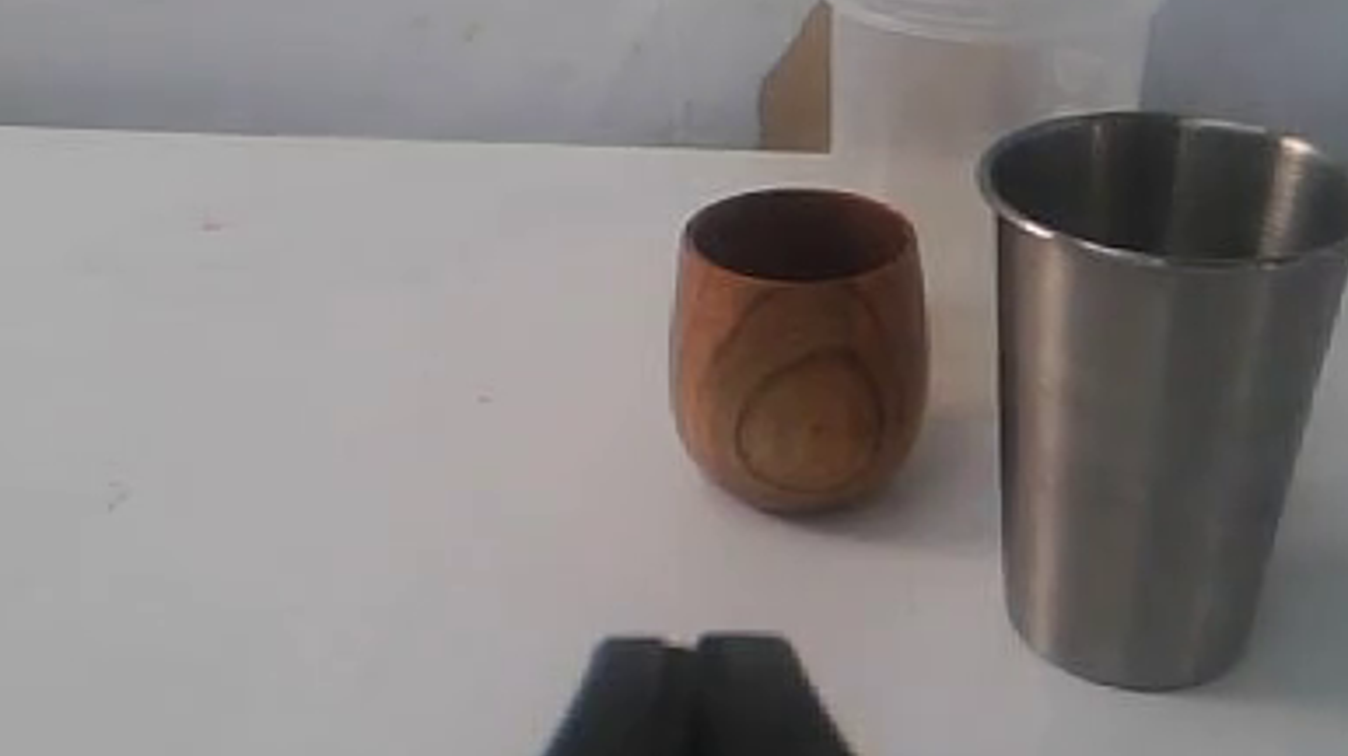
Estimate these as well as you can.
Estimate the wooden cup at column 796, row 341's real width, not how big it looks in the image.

7.0 centimeters

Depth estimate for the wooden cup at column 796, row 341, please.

45.9 centimeters

